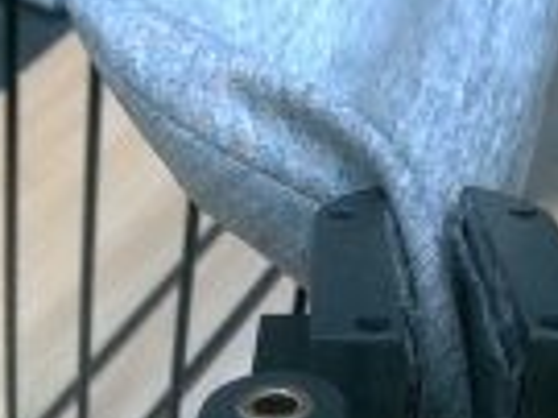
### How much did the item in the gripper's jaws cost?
Can't tell from the photo

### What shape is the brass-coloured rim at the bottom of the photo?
A round ring

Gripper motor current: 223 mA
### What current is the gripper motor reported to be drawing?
The gripper motor is reported to be drawing 223 mA.

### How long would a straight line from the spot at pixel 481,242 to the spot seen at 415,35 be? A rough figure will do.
0.05 metres.

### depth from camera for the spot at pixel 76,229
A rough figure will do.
0.35 metres.

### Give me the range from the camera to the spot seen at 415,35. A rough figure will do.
0.14 metres.

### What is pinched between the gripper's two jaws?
Grey fabric

